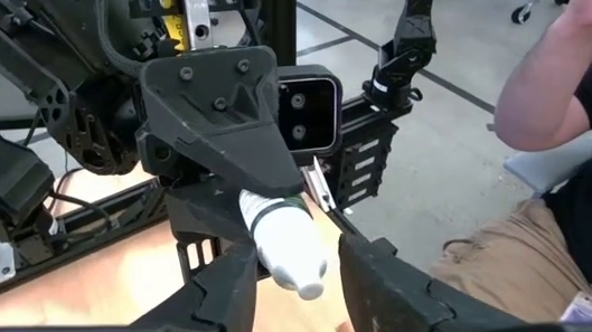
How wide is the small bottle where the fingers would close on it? 16 millimetres
